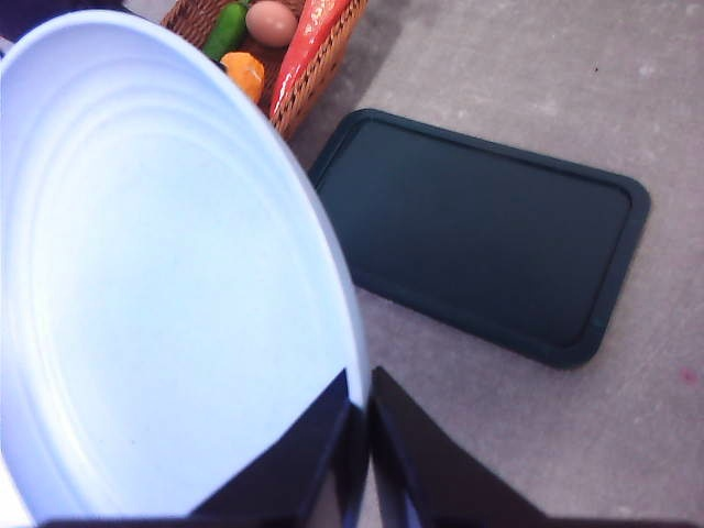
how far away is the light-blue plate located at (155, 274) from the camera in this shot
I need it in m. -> Estimated at 0.173m.
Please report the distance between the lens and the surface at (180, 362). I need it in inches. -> Depth: 6.7in.
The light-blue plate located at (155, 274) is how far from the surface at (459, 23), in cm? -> Around 44.5cm.
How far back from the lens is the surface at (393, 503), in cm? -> 8.8cm.
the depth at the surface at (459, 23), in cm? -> Depth: 50.3cm.
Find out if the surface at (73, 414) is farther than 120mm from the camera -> yep
